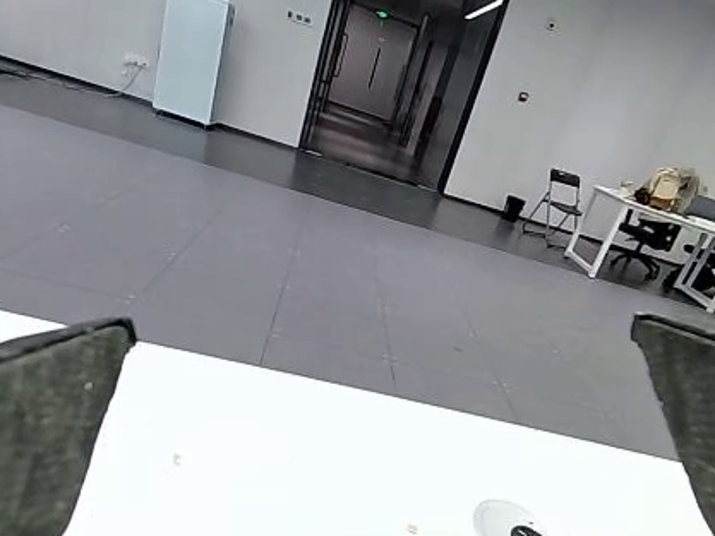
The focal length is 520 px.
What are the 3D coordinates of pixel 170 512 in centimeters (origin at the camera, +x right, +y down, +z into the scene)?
(-10.5, 13.9, 29.5)

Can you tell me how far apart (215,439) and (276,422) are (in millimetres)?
50

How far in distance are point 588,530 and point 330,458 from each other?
209 millimetres

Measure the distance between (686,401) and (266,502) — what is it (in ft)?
0.97

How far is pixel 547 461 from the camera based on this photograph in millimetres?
439

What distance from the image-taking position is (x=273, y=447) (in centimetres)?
36.6

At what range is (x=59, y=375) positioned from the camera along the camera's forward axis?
81 mm

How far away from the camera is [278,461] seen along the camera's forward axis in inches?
13.95

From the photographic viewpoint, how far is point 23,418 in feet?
0.24

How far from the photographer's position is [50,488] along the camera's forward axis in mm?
79

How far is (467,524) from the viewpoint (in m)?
0.34

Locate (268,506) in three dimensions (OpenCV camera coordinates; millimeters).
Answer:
(-55, 147, 316)

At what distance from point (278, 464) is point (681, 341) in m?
0.32

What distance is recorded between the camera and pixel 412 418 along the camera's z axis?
0.45 m

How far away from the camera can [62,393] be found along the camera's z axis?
8.1 centimetres

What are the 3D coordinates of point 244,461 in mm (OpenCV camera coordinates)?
(-75, 130, 346)

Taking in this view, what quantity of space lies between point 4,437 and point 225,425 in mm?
321
